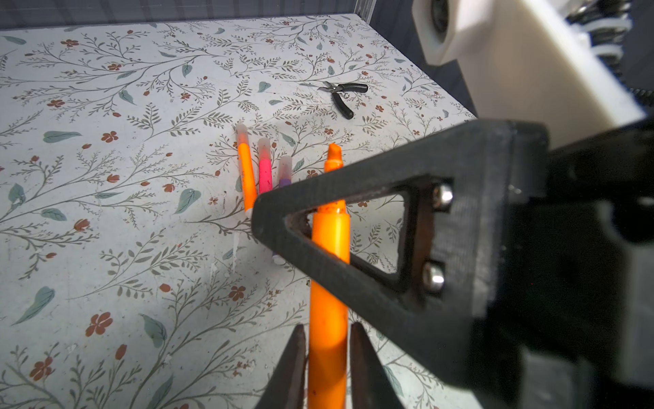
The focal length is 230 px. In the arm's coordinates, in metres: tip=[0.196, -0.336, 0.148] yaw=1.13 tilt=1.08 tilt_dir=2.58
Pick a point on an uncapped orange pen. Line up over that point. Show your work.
Uncapped orange pen: pixel (329, 247)
Spot straight below the gripper: (325, 337)
Error right in the picture ~ -0.004 m
Error up in the picture ~ 0.023 m
Picture right, in the arm's axes = (cos(yaw), sin(yaw)) = (cos(1.13), sin(1.13)) = (0.427, 0.904)
Picture up, in the arm's axes = (-sin(yaw), cos(yaw)) = (-0.904, 0.427)
Move = error right * picture right + error up * picture up = -0.004 * (0.427, 0.904) + 0.023 * (-0.904, 0.427) = (-0.023, 0.006) m
Goal = tip + move = (0.196, -0.336) + (-0.023, 0.006) = (0.173, -0.330) m
Length of the move = sqrt((-0.023)**2 + 0.006**2) = 0.024 m
Lined up before moving (within 0.02 m)? 0.024 >= 0.02, so no
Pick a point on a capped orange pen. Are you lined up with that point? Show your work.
Capped orange pen: pixel (246, 173)
Spot straight below the gripper: (325, 337)
Error right in the picture ~ -0.069 m
Error up in the picture ~ 0.173 m
Picture right, in the arm's axes = (cos(yaw), sin(yaw)) = (cos(1.13), sin(1.13)) = (0.427, 0.904)
Picture up, in the arm's axes = (-sin(yaw), cos(yaw)) = (-0.904, 0.427)
Move = error right * picture right + error up * picture up = -0.069 * (0.427, 0.904) + 0.173 * (-0.904, 0.427) = (-0.186, 0.011) m
Goal = tip + move = (0.196, -0.336) + (-0.186, 0.011) = (0.010, -0.325) m
Length of the move = sqrt((-0.186)**2 + 0.011**2) = 0.186 m
Lined up (within 0.02 m)? 0.186 >= 0.02, so no
